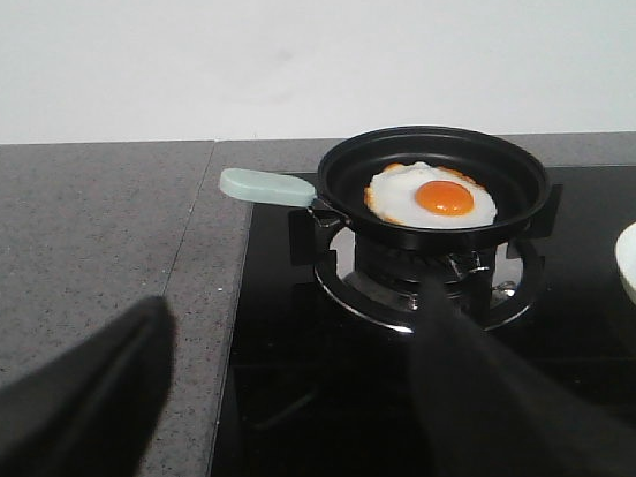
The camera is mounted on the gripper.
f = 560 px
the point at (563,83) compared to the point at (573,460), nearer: the point at (573,460)
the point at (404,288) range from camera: 41.9 cm
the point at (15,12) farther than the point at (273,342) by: 21.1 cm
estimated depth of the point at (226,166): 63.9 cm
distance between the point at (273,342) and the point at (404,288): 10.4 cm
